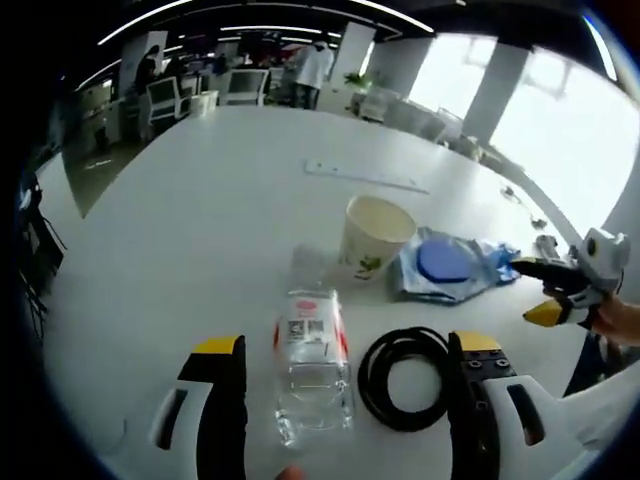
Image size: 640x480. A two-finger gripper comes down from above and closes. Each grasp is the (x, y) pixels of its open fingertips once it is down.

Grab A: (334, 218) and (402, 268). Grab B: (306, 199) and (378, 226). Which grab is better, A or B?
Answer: A

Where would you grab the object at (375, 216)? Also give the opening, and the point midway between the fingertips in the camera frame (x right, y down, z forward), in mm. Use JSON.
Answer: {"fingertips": [[334, 218], [410, 257]], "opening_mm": 90, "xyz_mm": [33, -9, 218]}

